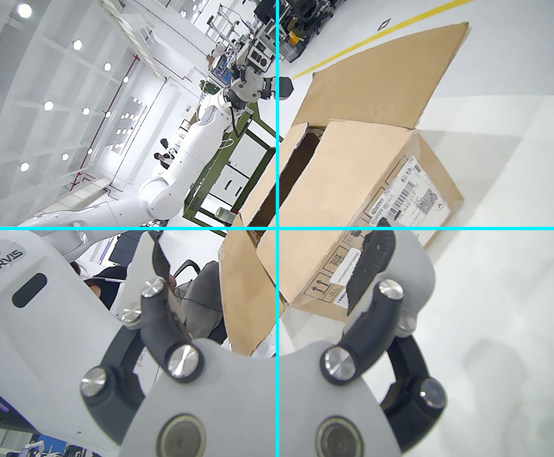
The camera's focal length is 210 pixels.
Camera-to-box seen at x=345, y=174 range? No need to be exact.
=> About 24 cm.
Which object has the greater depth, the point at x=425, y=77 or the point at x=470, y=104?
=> The point at x=470, y=104.
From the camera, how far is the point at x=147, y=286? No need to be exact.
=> About 8 cm.
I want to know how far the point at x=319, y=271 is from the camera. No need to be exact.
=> About 23 cm.
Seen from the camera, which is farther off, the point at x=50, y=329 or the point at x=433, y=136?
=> The point at x=433, y=136.
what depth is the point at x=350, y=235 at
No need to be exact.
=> About 22 cm.
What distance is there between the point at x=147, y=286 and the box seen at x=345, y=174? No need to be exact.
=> About 23 cm.
